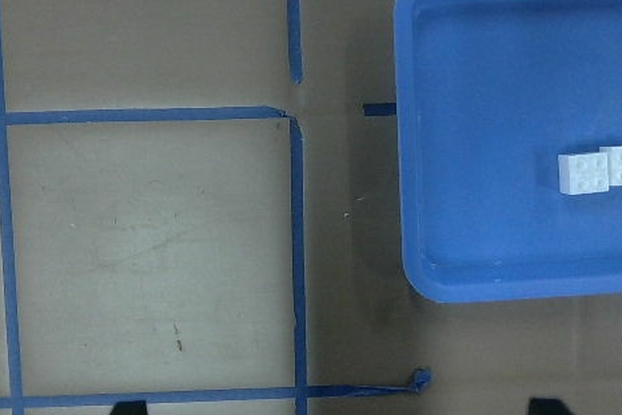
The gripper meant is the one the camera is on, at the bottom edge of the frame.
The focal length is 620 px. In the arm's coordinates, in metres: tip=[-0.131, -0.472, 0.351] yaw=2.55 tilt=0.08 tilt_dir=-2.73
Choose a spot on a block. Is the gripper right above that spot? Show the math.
Block: at (585, 174)
Where the gripper would land: (293, 233)
Gap right in the picture: about 0.236 m
Gap up in the picture: about 0.045 m
Picture right, in the arm's axes = (cos(yaw), sin(yaw)) = (cos(2.55), sin(2.55)) = (-0.830, 0.558)
Picture up, in the arm's axes = (-sin(yaw), cos(yaw)) = (-0.558, -0.830)
Move = gap right * picture right + gap up * picture up = 0.236 * (-0.830, 0.558) + 0.045 * (-0.558, -0.830) = (-0.221, 0.094) m
Goal = tip + move = (-0.131, -0.472) + (-0.221, 0.094) = (-0.352, -0.378) m
Length of the move = sqrt((-0.221)^2 + 0.094^2) = 0.240 m
Lined up (within 0.02 m)? 0.240 >= 0.02, so no
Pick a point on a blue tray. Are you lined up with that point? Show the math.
Blue tray: at (531, 62)
Where the gripper would land: (293, 233)
Gap right in the picture: about 0.200 m
Gap up in the picture: about 0.138 m
Picture right, in the arm's axes = (cos(yaw), sin(yaw)) = (cos(2.55), sin(2.55)) = (-0.830, 0.558)
Picture up, in the arm's axes = (-sin(yaw), cos(yaw)) = (-0.558, -0.830)
Move = gap right * picture right + gap up * picture up = 0.200 * (-0.830, 0.558) + 0.138 * (-0.558, -0.830) = (-0.243, -0.003) m
Goal = tip + move = (-0.131, -0.472) + (-0.243, -0.003) = (-0.374, -0.475) m
Length of the move = sqrt((-0.243)^2 + (-0.003)^2) = 0.243 m
Lined up (within 0.02 m)? 0.243 >= 0.02, so no
